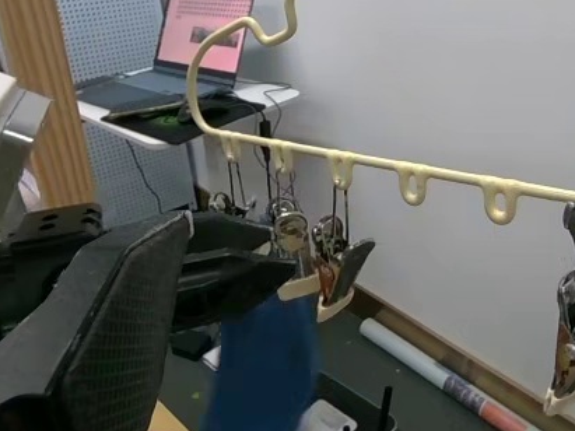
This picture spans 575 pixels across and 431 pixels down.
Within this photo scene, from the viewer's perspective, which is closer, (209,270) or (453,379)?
(209,270)

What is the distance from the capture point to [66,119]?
1.643 feet

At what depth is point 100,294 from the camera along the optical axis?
73 millimetres

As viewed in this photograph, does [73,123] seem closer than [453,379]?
Yes

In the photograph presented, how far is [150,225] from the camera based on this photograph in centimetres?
9.4

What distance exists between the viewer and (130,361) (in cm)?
7.9

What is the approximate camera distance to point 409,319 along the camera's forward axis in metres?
1.284

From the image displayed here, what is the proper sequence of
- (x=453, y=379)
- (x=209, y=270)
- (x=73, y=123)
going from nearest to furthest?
(x=209, y=270) → (x=73, y=123) → (x=453, y=379)

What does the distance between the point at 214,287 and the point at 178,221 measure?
0.123 m

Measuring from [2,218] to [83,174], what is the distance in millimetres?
339

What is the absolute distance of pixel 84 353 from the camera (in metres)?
0.067

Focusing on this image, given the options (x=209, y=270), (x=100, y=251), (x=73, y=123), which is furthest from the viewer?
(x=73, y=123)

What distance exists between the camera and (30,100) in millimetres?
194

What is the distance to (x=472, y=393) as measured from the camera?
3.805 feet

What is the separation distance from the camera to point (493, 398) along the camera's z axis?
1159mm

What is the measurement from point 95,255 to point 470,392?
121.3 cm

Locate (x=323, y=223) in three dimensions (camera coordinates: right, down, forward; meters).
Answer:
(0.016, 0.003, 0.241)

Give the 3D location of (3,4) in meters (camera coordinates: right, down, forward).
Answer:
(-0.229, -0.170, 0.443)

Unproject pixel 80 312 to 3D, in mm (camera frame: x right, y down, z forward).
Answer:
(-25, 12, 70)

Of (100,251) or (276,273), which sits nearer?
(100,251)

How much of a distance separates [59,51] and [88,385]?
480 mm
